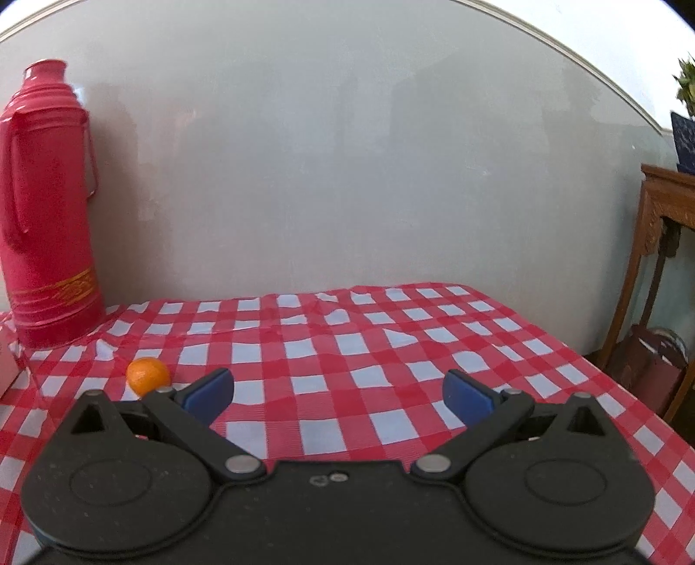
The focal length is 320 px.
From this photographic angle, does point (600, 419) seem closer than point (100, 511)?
No

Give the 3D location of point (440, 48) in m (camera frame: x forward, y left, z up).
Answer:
(0.394, -0.166, 0.403)

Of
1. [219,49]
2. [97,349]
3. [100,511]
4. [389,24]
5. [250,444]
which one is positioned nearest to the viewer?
[100,511]

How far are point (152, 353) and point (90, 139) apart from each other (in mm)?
292

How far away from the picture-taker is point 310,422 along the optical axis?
0.233 metres

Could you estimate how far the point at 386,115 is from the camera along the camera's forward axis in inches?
16.63

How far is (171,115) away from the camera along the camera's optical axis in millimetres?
352

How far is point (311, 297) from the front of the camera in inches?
17.28

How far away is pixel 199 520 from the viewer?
0.040 meters

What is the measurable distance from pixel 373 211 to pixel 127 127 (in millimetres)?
389

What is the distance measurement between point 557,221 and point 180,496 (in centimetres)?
74.3

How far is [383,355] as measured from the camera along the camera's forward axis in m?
0.322

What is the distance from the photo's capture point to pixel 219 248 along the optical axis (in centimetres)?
43.6

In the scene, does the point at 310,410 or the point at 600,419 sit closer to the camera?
the point at 600,419

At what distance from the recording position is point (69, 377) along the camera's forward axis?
0.237 meters

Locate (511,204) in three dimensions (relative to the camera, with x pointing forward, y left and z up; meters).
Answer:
(0.522, -0.319, 0.168)

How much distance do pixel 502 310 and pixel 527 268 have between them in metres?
0.225

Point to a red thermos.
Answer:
[46,209]
